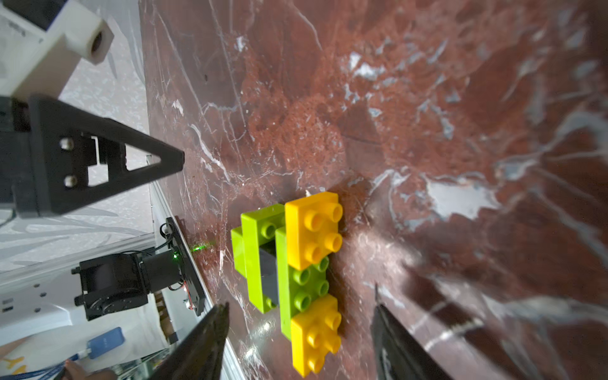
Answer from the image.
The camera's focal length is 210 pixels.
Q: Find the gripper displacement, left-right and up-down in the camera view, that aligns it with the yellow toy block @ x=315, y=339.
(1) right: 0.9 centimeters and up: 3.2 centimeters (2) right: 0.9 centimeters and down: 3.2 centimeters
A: 2
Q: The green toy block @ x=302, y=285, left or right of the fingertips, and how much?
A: Right: 0.2 centimeters.
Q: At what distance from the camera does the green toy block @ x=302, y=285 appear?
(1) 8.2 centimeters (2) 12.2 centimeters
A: 2
